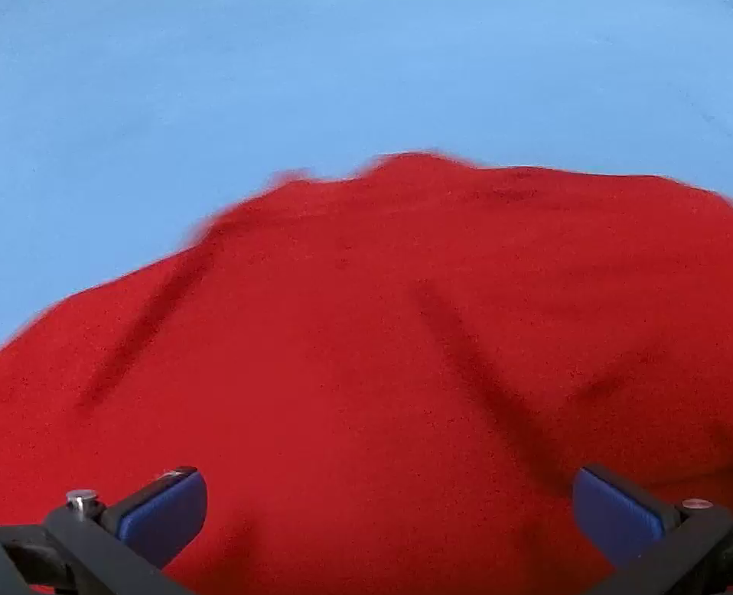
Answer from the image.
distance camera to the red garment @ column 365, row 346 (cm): 24.1
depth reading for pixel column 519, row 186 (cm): 30.3
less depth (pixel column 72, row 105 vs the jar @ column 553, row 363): Not found
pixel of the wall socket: Wall socket not found
